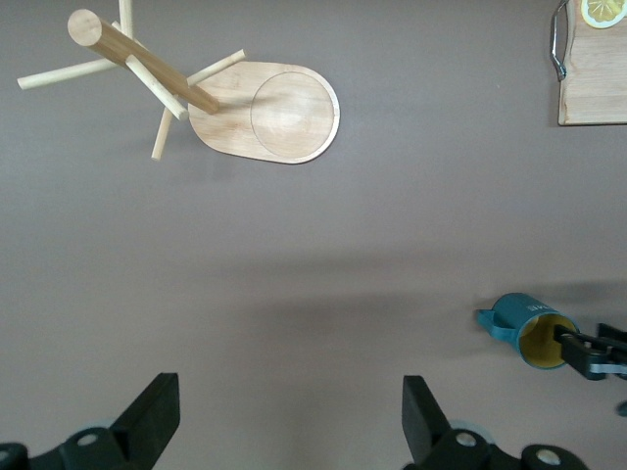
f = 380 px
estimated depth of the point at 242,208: 57.1 cm.
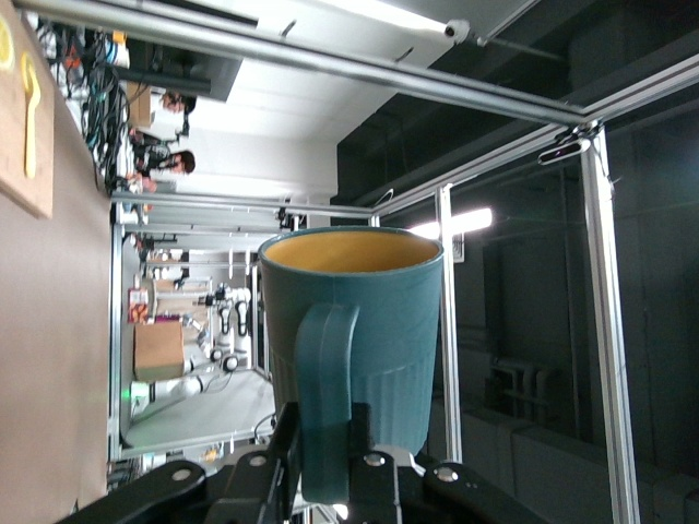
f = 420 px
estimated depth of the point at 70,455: 97.2 cm.
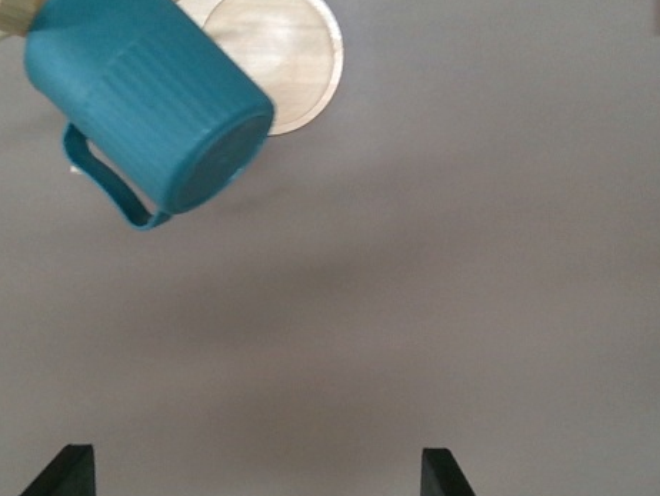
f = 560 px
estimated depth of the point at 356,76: 50.5 cm.
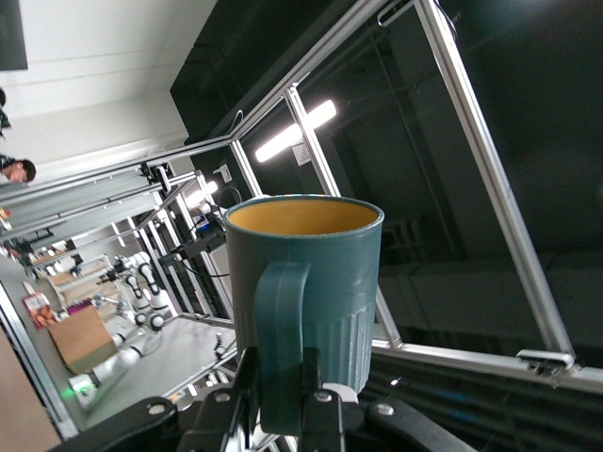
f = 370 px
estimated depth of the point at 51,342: 241.9 cm.
